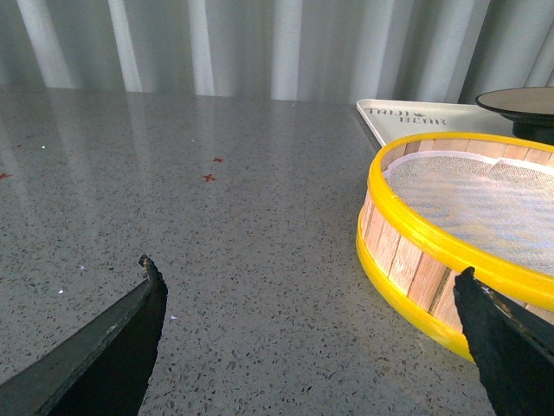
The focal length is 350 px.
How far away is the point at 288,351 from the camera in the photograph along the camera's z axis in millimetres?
198

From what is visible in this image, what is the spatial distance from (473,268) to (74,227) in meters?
0.297

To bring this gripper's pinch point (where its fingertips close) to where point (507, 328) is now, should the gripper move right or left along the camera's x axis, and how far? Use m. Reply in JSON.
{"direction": "right", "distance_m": 0.044}

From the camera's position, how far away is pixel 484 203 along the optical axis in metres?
0.301

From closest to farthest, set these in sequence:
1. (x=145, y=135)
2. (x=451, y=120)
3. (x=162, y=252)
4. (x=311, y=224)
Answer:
(x=162, y=252) < (x=311, y=224) < (x=145, y=135) < (x=451, y=120)

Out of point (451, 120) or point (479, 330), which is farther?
point (451, 120)

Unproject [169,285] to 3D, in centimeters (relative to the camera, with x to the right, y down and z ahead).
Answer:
(-7.5, 5.0, 23.9)

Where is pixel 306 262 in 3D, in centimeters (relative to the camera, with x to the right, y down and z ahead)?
(2.3, 3.8, 26.7)

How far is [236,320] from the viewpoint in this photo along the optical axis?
215 millimetres

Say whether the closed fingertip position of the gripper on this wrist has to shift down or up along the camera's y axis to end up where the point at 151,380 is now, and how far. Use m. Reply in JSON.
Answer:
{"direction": "down", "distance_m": 0.066}

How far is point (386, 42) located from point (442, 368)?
0.578m

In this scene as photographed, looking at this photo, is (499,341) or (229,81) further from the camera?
(229,81)

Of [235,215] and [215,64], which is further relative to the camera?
[215,64]

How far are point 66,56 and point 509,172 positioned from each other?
2.430ft

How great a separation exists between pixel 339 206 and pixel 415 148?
0.296 feet

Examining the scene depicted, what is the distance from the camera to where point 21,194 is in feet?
1.101

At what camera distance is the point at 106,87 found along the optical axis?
2.259ft

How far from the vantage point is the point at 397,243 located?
21.7cm

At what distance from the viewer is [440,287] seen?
197 millimetres

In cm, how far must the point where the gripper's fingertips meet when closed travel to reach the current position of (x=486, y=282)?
12.2

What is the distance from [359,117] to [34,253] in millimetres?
517

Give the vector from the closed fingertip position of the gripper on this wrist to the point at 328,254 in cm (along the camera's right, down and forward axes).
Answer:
(3.2, 1.1, 17.4)

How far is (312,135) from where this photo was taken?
51.5 cm

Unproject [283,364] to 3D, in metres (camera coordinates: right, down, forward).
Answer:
(0.004, 0.084, 0.191)

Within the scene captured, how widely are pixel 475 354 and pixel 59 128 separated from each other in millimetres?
570

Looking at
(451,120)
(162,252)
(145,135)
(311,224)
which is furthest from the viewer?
(451,120)

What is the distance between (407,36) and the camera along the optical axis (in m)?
0.624
